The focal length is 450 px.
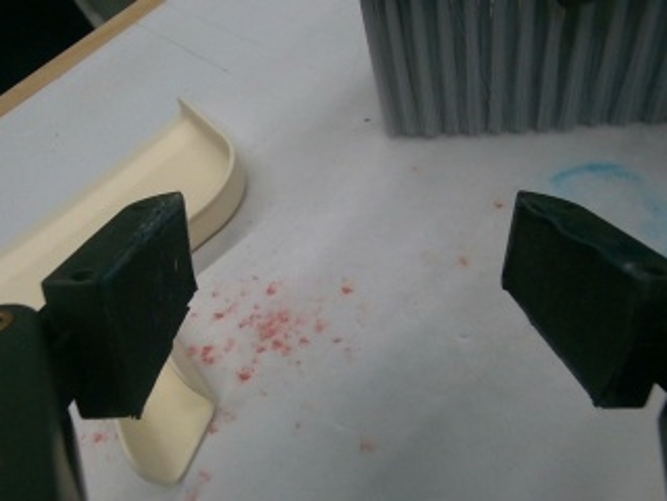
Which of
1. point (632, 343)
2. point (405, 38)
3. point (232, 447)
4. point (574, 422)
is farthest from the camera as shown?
point (405, 38)

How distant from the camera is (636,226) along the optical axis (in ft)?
0.525

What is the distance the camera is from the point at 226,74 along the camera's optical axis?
0.963ft

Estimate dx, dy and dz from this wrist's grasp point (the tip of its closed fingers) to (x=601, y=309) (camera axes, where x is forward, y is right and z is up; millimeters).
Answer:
(-27, 45, -15)

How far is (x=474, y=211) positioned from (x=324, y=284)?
2.63 inches

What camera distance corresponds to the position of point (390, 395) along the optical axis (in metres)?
0.151

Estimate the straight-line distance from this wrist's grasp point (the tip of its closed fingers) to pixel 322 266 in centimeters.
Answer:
8.1

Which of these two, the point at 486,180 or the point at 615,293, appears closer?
the point at 615,293

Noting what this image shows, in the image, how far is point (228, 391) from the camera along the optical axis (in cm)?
16.8

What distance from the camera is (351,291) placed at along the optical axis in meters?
0.177

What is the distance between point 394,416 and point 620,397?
0.079 metres

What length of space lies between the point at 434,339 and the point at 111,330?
4.41 inches

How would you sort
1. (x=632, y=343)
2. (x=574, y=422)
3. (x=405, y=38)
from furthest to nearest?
(x=405, y=38) → (x=574, y=422) → (x=632, y=343)

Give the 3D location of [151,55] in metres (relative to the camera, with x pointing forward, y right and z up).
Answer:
(0.339, -0.139, 0.148)

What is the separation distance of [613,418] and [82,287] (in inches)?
5.55

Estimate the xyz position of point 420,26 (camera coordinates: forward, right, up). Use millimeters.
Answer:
(174, 33, 86)

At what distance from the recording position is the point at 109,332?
0.240 ft

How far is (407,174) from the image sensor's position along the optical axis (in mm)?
203

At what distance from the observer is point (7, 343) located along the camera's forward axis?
0.066m

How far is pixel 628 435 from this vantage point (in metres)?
0.127

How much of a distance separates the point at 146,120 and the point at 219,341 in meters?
0.179

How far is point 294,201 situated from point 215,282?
0.171ft

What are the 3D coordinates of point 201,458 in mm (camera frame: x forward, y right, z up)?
(156, -46, -72)

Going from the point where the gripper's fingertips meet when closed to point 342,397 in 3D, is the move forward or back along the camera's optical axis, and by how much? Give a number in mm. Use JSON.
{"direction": "forward", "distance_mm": 47}

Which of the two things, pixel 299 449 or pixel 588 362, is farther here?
pixel 299 449

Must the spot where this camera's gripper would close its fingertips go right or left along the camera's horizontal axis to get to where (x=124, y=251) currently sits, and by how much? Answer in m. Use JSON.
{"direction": "left", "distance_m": 0.040}

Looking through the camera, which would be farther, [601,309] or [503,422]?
[503,422]
